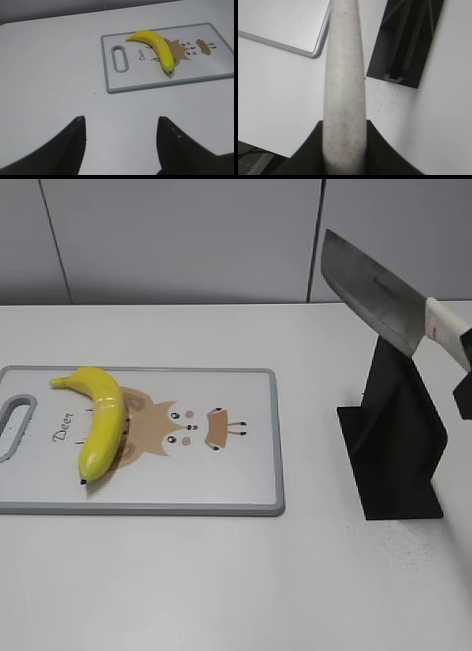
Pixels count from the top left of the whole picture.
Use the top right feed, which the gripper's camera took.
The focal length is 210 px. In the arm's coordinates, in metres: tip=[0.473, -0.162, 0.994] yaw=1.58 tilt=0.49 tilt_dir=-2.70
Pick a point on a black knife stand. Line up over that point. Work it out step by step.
Black knife stand: at (405, 39)
Going straight down, the gripper lands at: (345, 136)
Offset right in the picture ≈ 0.041 m
Offset up in the picture ≈ 0.078 m
Picture right, in the arm's axes = (cos(yaw), sin(yaw)) = (cos(1.58), sin(1.58)) = (-0.009, 1.000)
Picture up, in the arm's axes = (-sin(yaw), cos(yaw)) = (-1.000, -0.009)
Move = offset right · picture right + offset up · picture up = 0.041 · (-0.009, 1.000) + 0.078 · (-1.000, -0.009) = (-0.078, 0.040) m
Goal = tip + move = (0.473, -0.162) + (-0.078, 0.040) = (0.395, -0.122) m
Distance to move = √((-0.078)² + 0.040²) = 0.088 m
Already lined up (within 0.02 m)? 0.088 ≥ 0.02, so no
